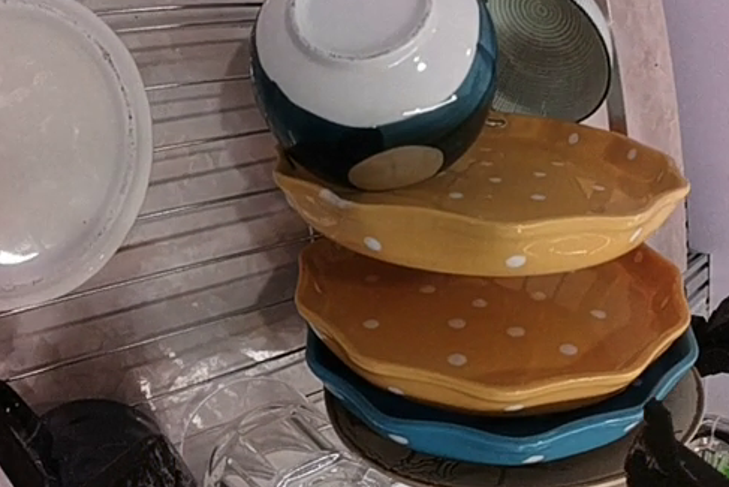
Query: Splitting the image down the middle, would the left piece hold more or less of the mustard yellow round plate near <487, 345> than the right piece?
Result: less
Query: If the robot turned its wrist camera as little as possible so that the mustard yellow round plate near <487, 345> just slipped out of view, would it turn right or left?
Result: left
